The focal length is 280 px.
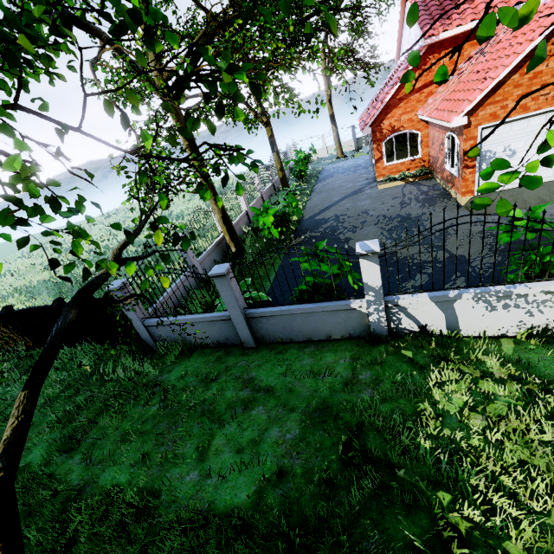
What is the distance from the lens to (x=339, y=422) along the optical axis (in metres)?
4.74

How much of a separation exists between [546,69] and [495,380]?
34.5 ft

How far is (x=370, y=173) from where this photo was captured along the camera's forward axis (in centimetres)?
2034

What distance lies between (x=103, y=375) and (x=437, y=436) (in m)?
8.45

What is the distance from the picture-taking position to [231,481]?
454 cm

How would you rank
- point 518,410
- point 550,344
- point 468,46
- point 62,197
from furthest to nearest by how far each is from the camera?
point 468,46, point 550,344, point 518,410, point 62,197

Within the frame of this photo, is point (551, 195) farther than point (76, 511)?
Yes

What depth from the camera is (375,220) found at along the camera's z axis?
12.8m

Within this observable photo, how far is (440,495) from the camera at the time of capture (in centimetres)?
365

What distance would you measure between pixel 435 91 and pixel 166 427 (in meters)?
18.5

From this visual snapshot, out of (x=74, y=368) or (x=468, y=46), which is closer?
(x=74, y=368)

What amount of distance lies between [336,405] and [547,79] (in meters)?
12.2

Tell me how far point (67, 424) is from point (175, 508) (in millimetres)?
3975

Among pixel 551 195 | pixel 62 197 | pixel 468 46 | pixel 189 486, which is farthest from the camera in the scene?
pixel 468 46

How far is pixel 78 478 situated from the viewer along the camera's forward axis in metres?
5.40

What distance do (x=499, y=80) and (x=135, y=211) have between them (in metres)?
37.2

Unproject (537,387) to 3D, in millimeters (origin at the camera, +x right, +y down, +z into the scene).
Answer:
(4188, 1771, 4445)

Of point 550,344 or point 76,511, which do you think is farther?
point 550,344

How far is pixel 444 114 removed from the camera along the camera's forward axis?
10.8 metres

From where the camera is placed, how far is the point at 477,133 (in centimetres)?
1009

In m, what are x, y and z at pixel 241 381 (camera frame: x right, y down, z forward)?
(-0.80, 2.38, 6.33)

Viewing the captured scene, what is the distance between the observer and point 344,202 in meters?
16.3

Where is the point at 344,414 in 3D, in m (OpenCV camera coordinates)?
(1.22, 2.46, 4.97)
